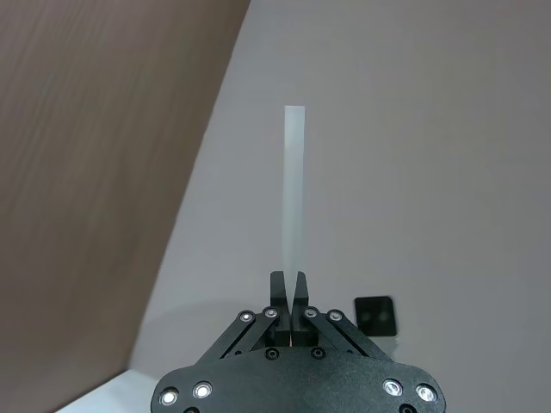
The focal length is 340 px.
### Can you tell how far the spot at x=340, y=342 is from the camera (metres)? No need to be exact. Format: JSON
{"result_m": 0.15}

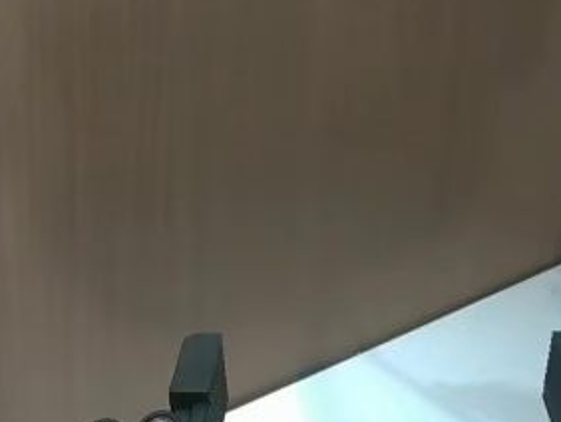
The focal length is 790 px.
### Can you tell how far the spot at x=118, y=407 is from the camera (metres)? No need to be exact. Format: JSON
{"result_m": 0.50}

